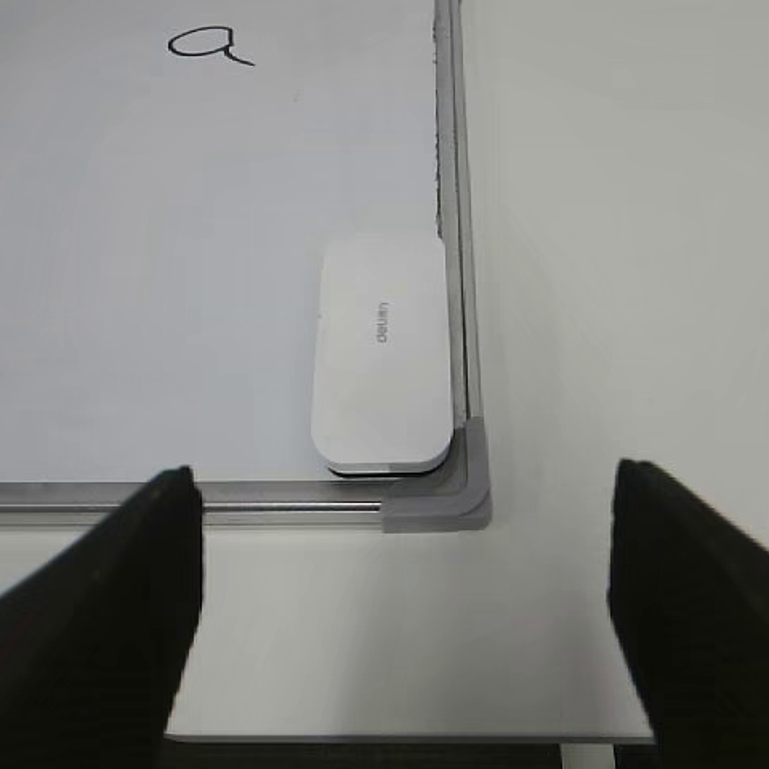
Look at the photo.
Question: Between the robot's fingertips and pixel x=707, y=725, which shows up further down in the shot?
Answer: Pixel x=707, y=725.

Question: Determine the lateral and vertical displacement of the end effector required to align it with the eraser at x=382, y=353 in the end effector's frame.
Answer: Left 0.5 cm, down 7.0 cm.

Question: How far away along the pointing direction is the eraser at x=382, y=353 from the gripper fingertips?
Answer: 21.7 cm.

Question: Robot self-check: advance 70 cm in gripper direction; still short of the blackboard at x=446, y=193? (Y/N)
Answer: N.

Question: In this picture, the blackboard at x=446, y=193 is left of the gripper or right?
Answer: Right.

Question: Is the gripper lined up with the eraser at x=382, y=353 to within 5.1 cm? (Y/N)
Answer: N.

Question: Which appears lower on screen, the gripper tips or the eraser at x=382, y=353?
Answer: The gripper tips.

